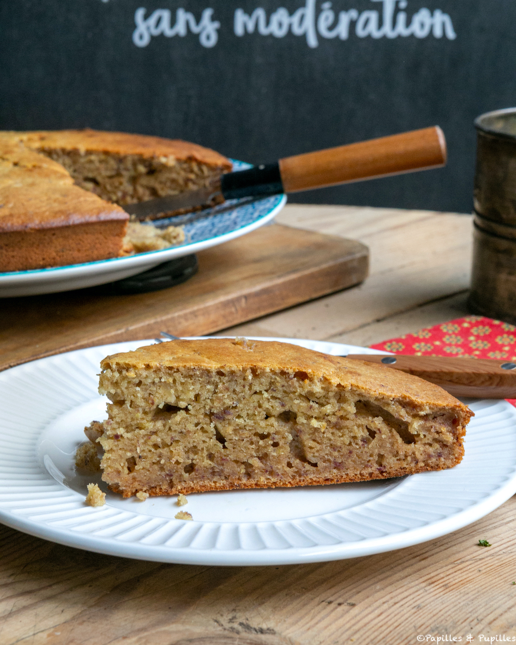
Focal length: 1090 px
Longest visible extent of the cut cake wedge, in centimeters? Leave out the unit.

12.5

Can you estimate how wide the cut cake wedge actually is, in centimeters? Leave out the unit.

5.1

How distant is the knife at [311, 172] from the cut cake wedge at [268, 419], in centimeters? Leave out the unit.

20.5

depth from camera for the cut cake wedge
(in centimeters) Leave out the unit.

38.7

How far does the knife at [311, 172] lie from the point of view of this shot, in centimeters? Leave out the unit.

55.7

